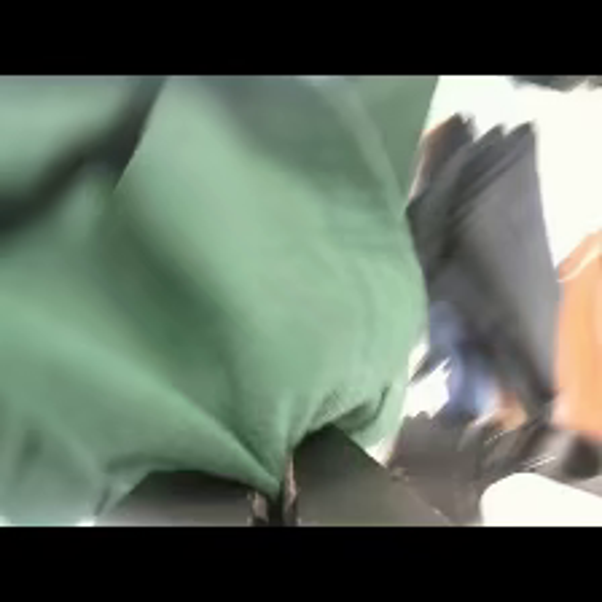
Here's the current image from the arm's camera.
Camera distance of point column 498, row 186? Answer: Depth: 63.3 centimetres.
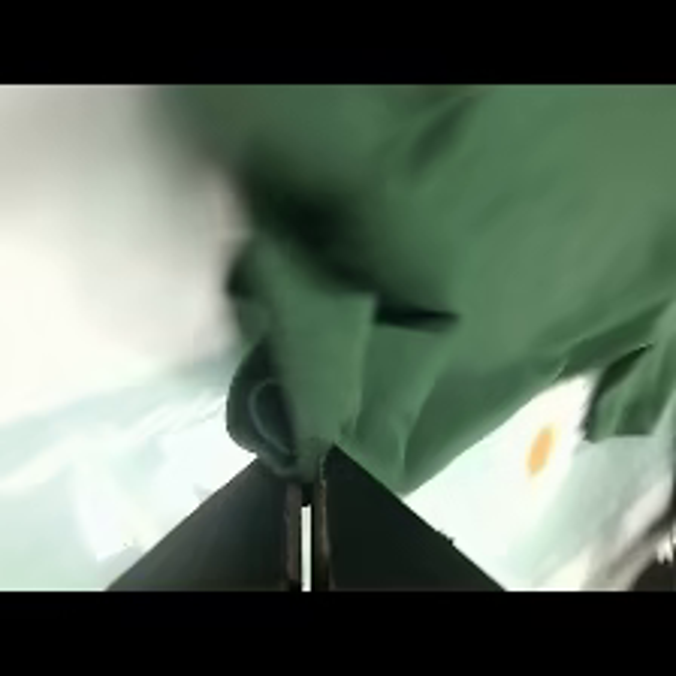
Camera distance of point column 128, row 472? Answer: Depth: 24.2 centimetres.
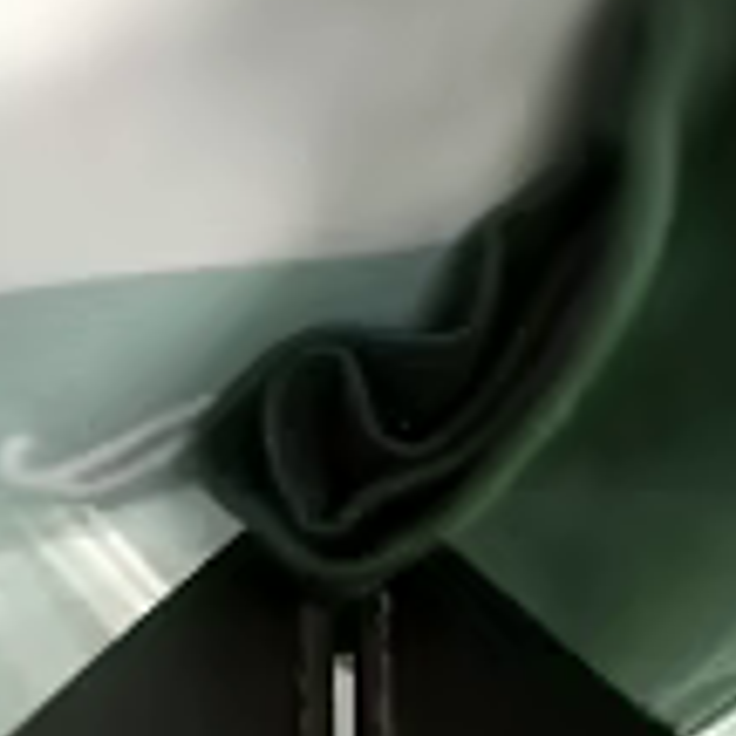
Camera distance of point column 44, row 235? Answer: Depth: 14.0 centimetres.
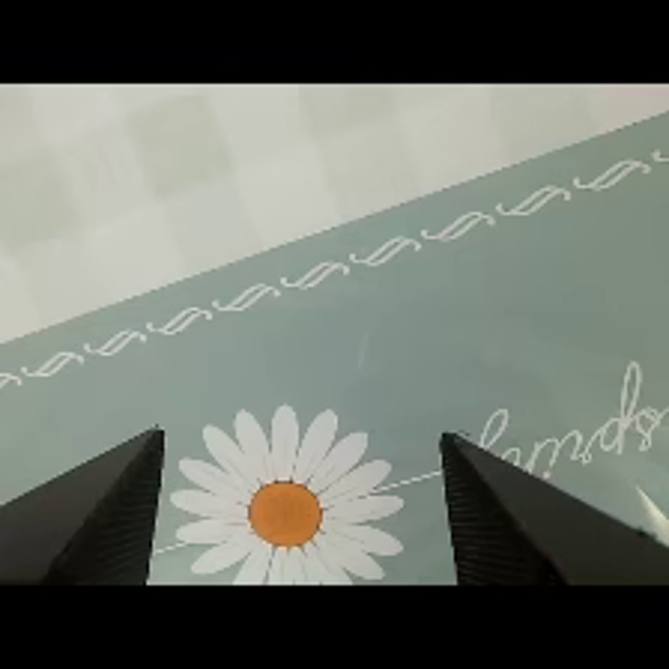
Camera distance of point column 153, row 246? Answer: Depth: 34.3 centimetres.
